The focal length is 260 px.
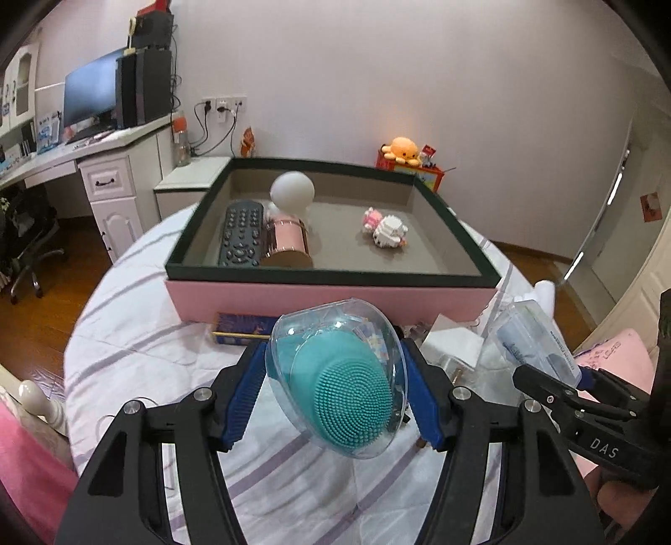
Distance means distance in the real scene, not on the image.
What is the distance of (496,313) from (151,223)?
1.285 m

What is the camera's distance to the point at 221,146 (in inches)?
47.41

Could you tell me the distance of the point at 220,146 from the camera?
3.949 feet

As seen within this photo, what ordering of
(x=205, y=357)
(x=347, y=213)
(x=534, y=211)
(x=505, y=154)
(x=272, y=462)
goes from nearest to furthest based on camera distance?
1. (x=272, y=462)
2. (x=205, y=357)
3. (x=347, y=213)
4. (x=505, y=154)
5. (x=534, y=211)

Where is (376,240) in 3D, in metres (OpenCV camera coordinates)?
(0.054, -0.041, 0.291)

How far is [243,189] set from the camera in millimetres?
350

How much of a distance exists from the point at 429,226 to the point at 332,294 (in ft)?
0.697

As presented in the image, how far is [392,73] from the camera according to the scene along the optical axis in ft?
3.307

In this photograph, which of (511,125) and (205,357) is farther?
(511,125)

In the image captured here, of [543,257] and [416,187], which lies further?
[543,257]

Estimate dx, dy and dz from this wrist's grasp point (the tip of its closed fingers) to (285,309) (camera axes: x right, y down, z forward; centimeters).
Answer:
(-3.3, -1.0, 6.0)

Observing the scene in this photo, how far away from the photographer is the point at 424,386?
79 millimetres

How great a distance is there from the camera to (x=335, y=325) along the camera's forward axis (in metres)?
0.116

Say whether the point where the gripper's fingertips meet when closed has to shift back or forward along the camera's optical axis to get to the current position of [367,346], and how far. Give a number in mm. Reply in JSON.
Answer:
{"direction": "back", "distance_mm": 21}

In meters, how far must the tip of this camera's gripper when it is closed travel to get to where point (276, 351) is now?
0.035

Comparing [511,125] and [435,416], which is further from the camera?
[511,125]

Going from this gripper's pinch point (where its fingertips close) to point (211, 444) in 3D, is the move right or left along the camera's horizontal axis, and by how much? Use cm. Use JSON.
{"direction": "left", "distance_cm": 3.3}

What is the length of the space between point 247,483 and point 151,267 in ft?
0.719

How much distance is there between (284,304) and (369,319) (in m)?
0.083

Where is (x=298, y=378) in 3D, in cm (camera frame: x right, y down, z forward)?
(-1.2, 3.9, 9.4)

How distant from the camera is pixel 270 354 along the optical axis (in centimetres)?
10.4

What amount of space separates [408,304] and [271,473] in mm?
161

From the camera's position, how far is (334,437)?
0.083 metres

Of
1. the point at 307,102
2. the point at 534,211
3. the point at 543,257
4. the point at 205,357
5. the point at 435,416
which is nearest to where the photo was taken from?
the point at 435,416

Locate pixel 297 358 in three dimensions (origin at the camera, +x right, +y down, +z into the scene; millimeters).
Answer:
(-13, 33, 99)

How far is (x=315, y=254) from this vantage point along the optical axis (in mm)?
273

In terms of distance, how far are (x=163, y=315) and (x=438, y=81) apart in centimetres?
156.8
